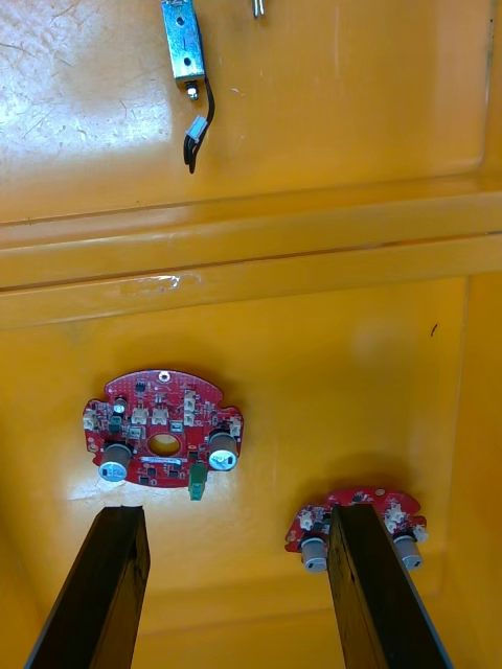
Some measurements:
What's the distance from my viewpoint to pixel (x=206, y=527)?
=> About 0.278m
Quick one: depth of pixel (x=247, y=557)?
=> About 0.289m
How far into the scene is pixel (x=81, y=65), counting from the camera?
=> About 0.186m
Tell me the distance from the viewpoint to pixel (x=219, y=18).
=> About 0.183m
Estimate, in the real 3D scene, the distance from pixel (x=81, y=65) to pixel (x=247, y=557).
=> About 0.312m
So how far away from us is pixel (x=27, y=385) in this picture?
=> About 0.237m
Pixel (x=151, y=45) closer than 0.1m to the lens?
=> No
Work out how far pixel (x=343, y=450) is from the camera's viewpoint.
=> About 0.263m
